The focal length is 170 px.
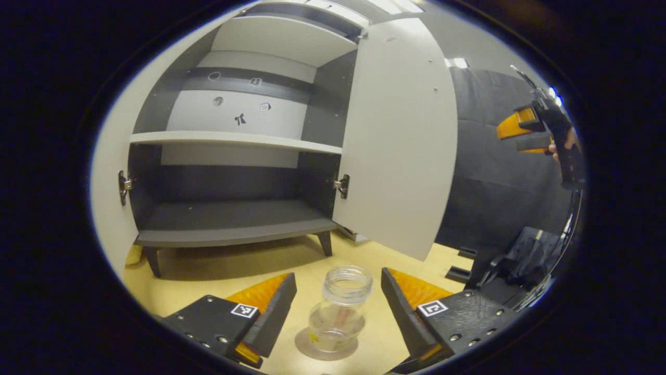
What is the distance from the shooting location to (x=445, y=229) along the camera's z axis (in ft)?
2.564

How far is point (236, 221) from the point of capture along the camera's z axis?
34.5 cm

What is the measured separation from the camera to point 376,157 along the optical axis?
1.069 ft

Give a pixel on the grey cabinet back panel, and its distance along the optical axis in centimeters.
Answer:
[237, 107], 42.9 centimeters

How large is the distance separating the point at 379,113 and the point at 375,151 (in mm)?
98

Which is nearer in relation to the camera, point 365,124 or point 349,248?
point 365,124

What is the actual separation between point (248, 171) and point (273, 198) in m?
0.139

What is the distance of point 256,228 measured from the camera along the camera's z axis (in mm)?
333

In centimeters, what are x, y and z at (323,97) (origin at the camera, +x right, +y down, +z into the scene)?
(-3.2, -36.9, 50.1)

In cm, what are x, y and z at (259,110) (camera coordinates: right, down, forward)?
(-25.8, -32.0, 48.3)

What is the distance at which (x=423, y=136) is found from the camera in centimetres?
24.1

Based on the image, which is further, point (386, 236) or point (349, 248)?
point (349, 248)

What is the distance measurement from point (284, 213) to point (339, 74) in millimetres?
536

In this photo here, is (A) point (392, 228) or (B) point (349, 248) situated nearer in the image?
(A) point (392, 228)

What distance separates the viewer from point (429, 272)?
0.377 m

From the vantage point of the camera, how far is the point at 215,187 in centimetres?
44.7

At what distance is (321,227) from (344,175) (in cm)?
15.3

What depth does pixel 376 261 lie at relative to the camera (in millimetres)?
450
